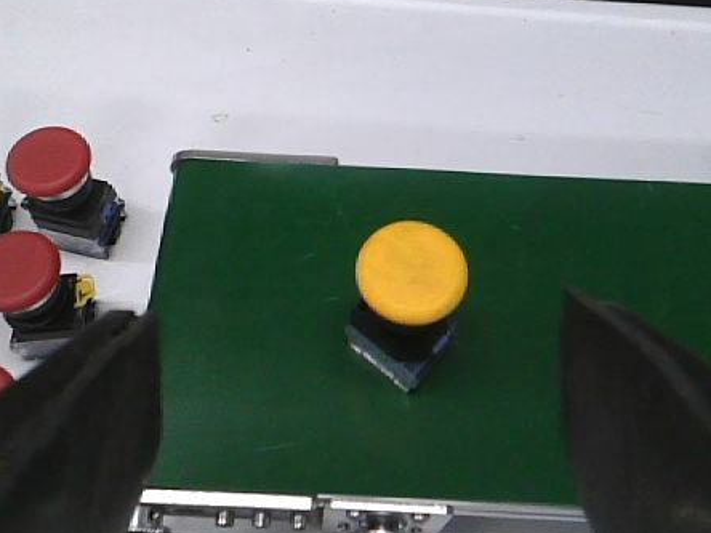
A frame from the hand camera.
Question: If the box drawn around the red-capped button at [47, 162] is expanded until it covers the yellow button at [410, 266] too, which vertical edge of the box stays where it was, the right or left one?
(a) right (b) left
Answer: (b) left

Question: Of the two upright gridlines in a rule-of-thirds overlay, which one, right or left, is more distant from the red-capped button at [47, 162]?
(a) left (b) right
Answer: (b) right

